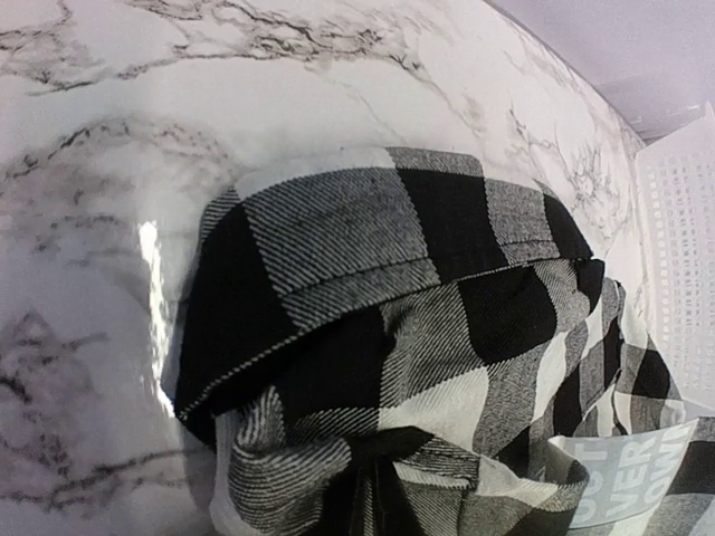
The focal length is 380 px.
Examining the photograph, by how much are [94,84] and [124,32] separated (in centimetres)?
1.6

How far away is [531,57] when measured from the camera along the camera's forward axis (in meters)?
0.188

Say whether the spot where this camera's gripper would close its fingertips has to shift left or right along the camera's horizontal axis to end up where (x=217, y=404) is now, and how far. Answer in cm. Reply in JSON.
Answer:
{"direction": "left", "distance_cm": 3.1}

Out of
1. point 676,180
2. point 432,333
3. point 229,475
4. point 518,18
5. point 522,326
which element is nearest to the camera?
point 229,475

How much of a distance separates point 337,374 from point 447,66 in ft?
0.412

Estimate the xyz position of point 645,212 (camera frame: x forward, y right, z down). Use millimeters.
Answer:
(327, 303, -68)

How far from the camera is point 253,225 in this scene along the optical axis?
0.072 m

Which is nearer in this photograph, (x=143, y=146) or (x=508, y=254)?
(x=143, y=146)

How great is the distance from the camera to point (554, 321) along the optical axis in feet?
0.438

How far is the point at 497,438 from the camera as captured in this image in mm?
119

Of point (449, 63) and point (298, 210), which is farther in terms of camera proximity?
point (449, 63)

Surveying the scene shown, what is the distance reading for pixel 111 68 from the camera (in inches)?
2.51

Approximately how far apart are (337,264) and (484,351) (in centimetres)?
6.1

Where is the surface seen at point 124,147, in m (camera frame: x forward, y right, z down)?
(0.067, -0.052, -0.028)

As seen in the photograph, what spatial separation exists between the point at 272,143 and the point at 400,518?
0.089 m

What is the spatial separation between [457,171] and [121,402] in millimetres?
104

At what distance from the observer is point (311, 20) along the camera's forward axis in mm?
97

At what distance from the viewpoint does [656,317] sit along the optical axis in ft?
1.093

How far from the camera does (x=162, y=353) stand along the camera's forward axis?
7.1 cm

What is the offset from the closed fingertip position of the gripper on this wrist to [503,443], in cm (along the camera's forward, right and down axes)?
(2.9, 4.9, 0.8)

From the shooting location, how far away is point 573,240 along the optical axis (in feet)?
0.475

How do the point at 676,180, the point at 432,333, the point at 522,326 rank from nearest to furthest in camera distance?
the point at 432,333, the point at 522,326, the point at 676,180

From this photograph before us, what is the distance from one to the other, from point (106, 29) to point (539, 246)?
0.146 meters

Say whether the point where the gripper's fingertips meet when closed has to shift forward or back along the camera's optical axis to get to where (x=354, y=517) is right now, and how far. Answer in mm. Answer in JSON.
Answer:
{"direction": "back", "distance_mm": 28}

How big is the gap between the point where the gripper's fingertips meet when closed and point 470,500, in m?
0.034

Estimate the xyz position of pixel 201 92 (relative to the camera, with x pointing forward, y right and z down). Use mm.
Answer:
(78, -39, -44)

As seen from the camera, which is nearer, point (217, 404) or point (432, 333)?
point (217, 404)
